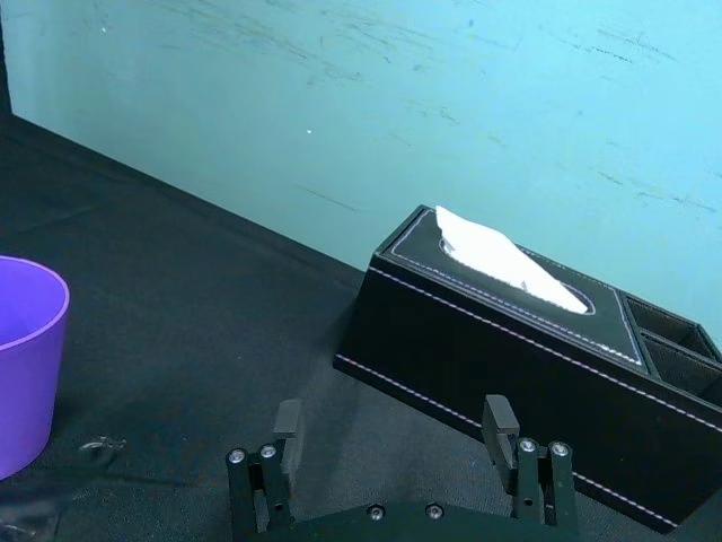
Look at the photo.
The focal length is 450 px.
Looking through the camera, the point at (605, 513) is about 27.7 centimeters away.
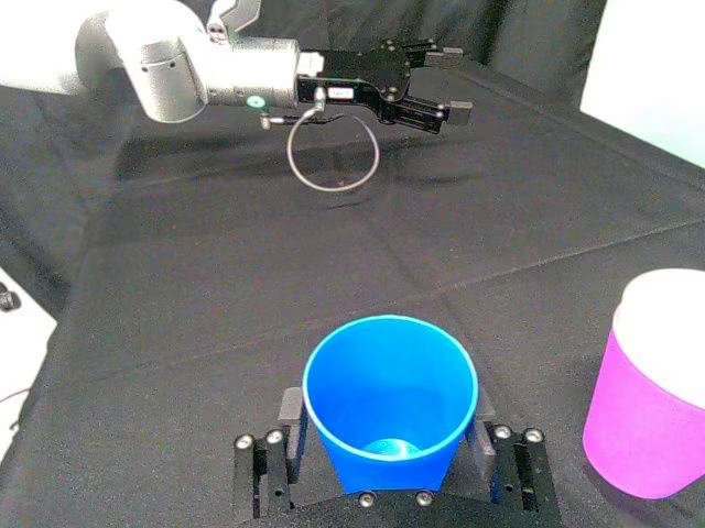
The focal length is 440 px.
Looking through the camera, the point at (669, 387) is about 14.9 centimeters away.
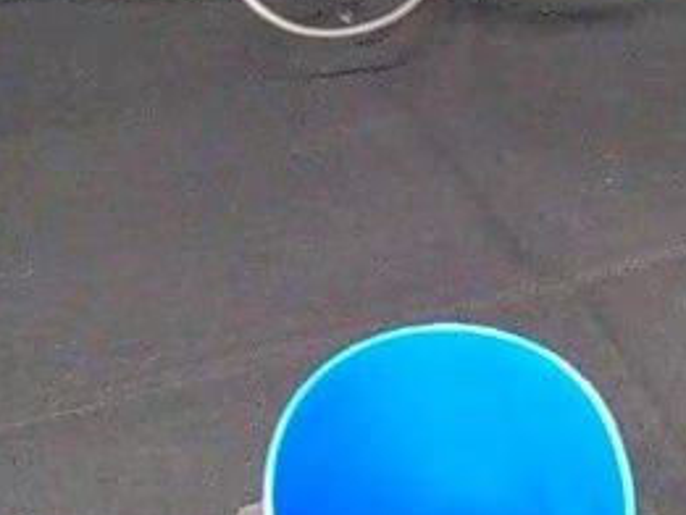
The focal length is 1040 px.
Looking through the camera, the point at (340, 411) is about 18.0 centimeters away.
